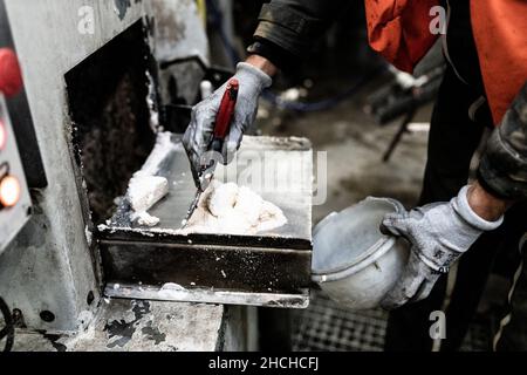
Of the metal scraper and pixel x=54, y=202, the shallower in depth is pixel x=54, y=202.
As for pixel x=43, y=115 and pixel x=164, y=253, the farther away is pixel x=164, y=253.
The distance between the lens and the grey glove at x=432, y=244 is 0.967 metres.
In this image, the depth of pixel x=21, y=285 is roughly 0.917 metres.
